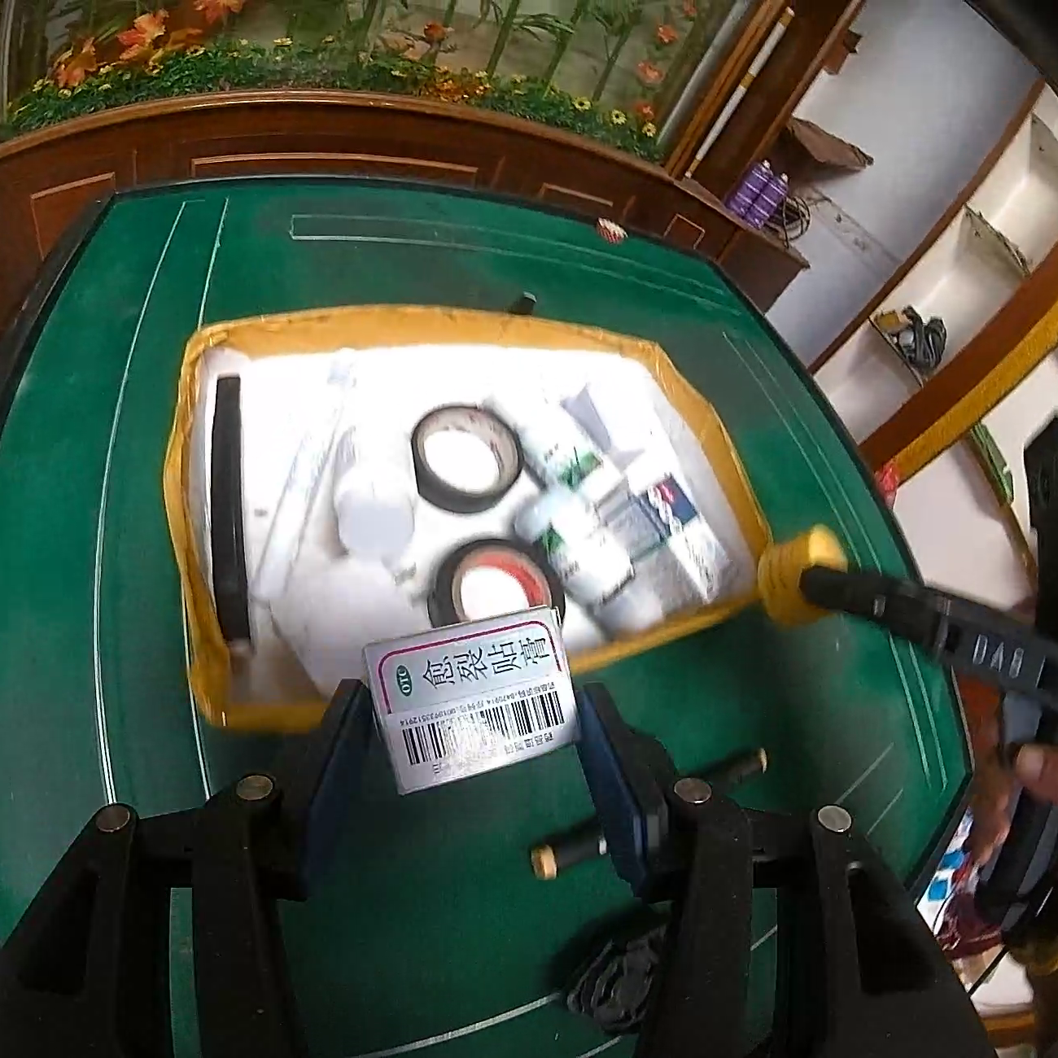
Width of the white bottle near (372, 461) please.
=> 3.3 centimeters wide.
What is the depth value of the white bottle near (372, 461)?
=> Depth: 19.0 centimeters.
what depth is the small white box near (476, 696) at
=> 10.6 centimeters.
